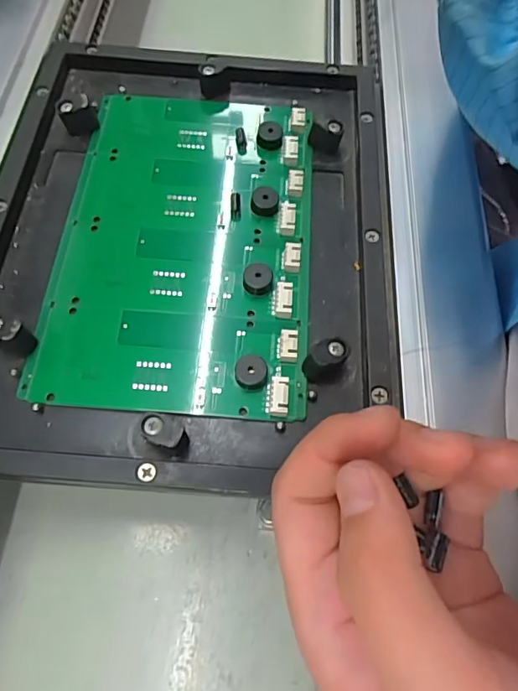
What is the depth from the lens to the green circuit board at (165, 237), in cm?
23.3
